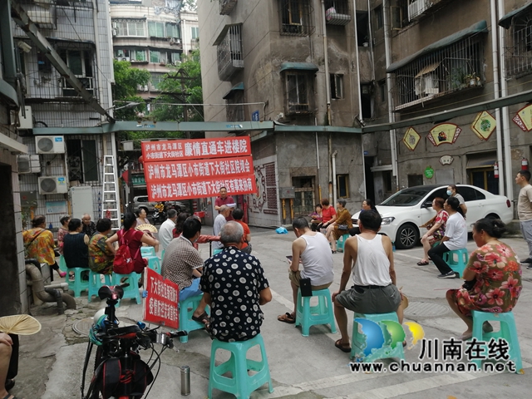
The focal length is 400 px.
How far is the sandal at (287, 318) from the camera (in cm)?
473.9
